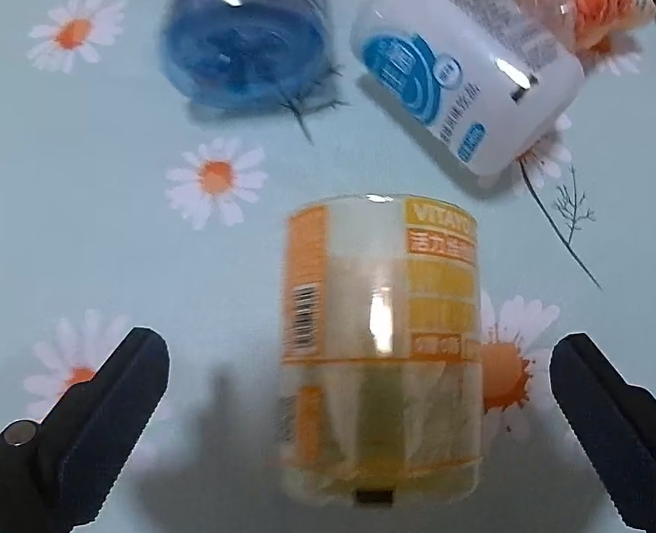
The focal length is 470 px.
Q1. Let me know the depth of pixel (597, 217). I need it in centimetres.
A1. 18.3 centimeters

Q2. 30 centimeters: is pixel (422, 7) farther than that from the camera? (Y/N)
A2. N

Q3. I want to know how far pixel (31, 215) is from pixel (422, 7). I need it in centimetres.
A3. 18.0 centimeters

